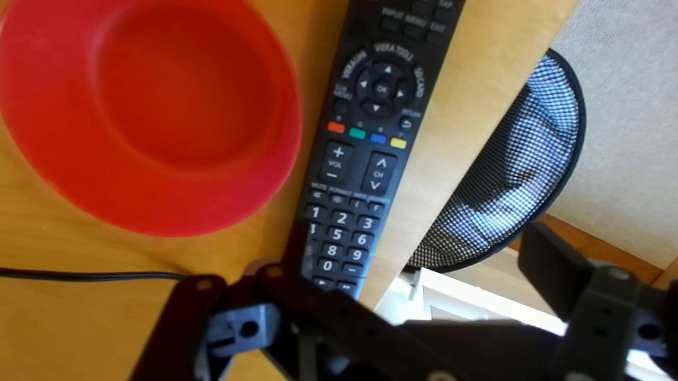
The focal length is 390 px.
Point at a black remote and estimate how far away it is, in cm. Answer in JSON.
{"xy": [396, 35], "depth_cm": 17.3}
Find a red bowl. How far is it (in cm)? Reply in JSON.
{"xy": [151, 109], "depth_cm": 20.1}
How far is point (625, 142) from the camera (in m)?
1.038
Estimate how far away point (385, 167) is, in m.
0.197
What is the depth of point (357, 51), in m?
0.173
